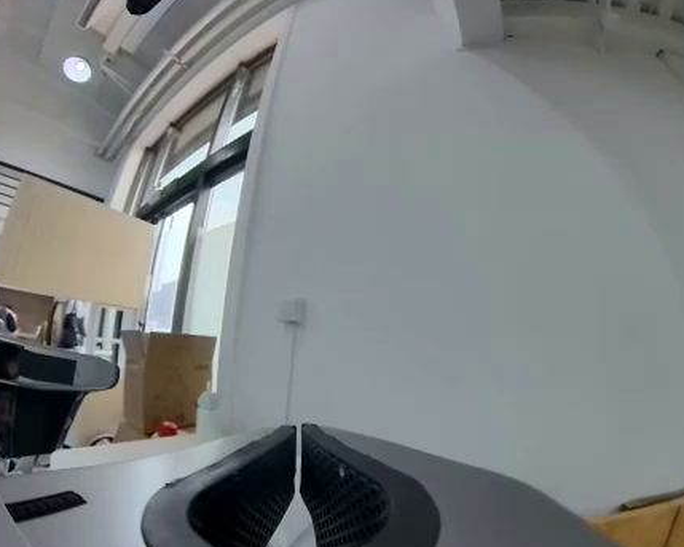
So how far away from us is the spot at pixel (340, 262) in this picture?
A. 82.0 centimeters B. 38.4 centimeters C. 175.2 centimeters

A

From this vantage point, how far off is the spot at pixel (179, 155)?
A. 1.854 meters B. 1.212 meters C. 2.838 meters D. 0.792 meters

C

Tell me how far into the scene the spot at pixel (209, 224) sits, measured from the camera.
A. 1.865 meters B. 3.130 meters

A

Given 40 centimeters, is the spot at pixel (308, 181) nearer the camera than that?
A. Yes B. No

B

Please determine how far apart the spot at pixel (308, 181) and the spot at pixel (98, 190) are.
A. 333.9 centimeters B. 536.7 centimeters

B

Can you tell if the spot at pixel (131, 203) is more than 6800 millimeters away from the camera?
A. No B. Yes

A

